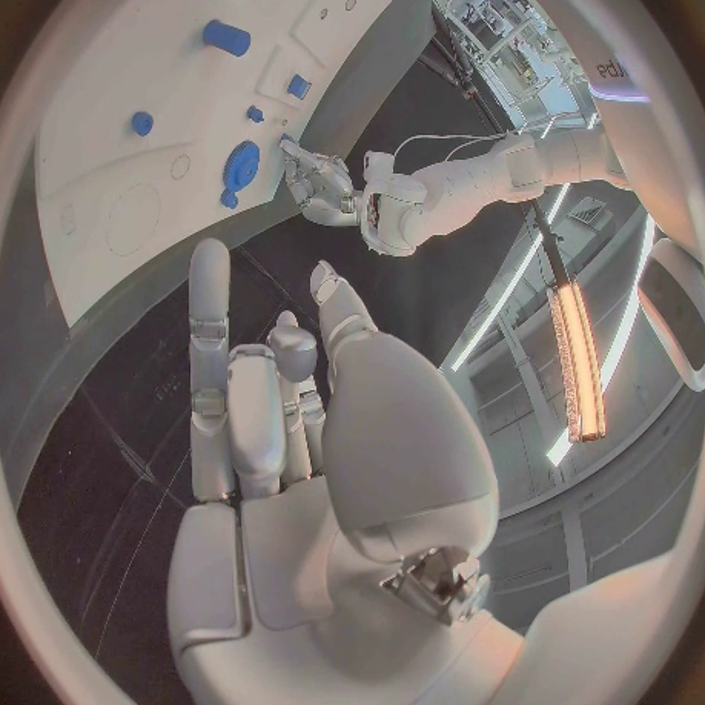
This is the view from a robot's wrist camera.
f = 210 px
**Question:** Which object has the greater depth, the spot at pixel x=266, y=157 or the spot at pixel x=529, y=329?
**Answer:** Farther: the spot at pixel x=529, y=329

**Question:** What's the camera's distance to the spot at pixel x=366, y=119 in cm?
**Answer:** That's 51.7 centimeters.

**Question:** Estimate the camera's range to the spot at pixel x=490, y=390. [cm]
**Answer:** 241.8 centimeters.

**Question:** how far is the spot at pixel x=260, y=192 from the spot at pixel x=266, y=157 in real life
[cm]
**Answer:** I get 7.1 centimeters.

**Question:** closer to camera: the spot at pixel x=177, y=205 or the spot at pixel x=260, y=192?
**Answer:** Going with the spot at pixel x=177, y=205.

